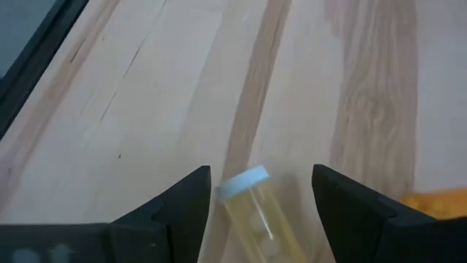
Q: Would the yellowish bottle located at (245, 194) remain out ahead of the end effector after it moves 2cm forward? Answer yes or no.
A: no
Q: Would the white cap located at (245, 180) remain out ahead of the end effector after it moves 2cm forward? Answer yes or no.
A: no
